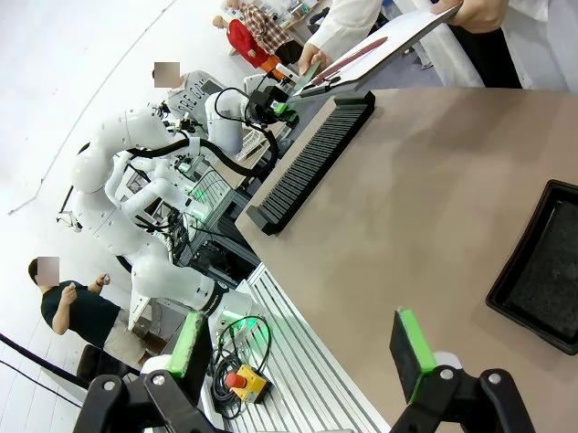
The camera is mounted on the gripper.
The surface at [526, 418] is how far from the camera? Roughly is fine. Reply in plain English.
I'd estimate 62 mm.
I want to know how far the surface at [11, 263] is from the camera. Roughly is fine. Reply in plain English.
Looks like 2753 mm.
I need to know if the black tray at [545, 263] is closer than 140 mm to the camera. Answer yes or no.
No.
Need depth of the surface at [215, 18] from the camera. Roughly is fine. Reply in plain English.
About 3948 mm from the camera.
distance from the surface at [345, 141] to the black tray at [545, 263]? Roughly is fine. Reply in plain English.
About 624 mm.
